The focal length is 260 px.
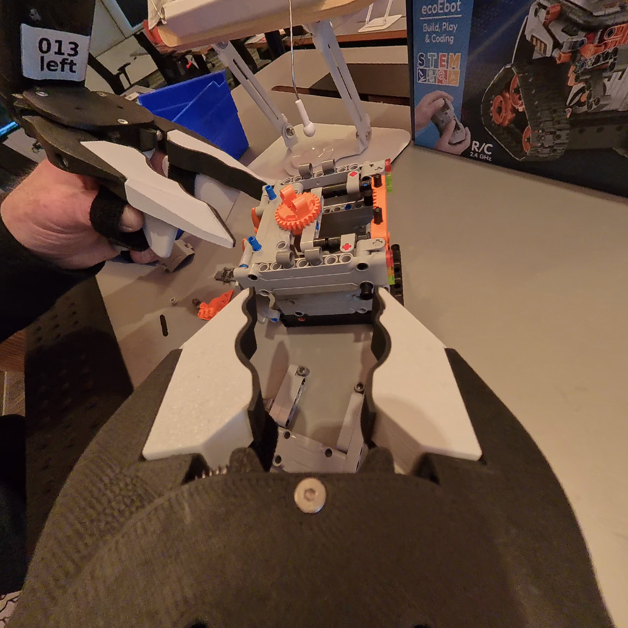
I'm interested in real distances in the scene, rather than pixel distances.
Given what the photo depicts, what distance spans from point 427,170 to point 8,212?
370 millimetres

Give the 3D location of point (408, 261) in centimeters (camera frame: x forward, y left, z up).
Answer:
(24.2, -8.7, 4.8)

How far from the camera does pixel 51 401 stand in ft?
0.846

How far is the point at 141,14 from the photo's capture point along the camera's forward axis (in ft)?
13.823

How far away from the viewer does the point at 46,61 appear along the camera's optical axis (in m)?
0.159

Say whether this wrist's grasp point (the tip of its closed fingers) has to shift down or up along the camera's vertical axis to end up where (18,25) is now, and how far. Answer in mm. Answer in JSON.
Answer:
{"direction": "up", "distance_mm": 138}

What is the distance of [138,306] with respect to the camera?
1.075 ft

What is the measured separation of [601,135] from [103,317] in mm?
506

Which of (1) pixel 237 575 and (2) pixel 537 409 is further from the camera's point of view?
(2) pixel 537 409

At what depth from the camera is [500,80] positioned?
21.7 centimetres

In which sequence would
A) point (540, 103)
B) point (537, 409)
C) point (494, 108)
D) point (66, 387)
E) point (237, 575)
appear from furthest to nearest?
point (66, 387)
point (494, 108)
point (540, 103)
point (537, 409)
point (237, 575)

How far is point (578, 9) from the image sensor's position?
16.3 cm

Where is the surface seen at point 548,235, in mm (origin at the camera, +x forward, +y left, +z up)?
(213, -189, 63)

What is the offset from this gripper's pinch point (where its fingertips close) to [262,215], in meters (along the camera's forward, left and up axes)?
(0.021, 0.034, 0.050)

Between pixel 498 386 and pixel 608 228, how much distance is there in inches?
6.18

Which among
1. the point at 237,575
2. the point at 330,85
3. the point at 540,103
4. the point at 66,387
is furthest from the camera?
the point at 330,85

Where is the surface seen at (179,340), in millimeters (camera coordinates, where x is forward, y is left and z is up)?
(276, 141, -28)

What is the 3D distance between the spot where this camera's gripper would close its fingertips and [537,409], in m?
0.152

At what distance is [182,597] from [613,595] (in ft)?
0.624

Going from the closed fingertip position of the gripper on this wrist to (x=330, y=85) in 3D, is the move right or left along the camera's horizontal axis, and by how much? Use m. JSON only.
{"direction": "right", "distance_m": 0.031}

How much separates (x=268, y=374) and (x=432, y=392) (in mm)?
169

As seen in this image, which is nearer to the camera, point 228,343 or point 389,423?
point 389,423

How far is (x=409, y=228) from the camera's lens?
0.261 meters

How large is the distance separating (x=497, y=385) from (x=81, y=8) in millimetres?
339

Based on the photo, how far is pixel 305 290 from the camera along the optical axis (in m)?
0.159

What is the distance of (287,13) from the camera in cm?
20.0

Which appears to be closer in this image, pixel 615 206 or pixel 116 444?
pixel 116 444
